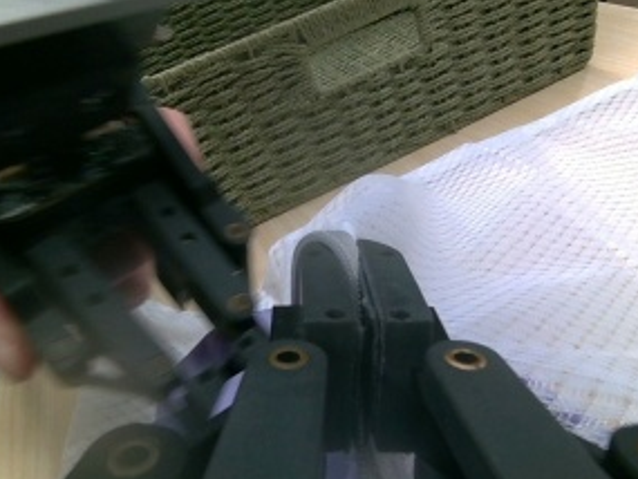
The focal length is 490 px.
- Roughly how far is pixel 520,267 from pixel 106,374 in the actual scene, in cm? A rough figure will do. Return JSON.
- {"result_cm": 21}
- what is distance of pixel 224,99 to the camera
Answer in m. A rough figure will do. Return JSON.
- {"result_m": 0.30}
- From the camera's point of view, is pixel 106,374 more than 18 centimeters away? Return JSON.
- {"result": false}
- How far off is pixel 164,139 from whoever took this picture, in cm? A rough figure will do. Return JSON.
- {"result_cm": 15}
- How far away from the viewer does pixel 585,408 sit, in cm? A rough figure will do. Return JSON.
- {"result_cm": 19}
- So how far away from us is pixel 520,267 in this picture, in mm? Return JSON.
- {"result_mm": 260}
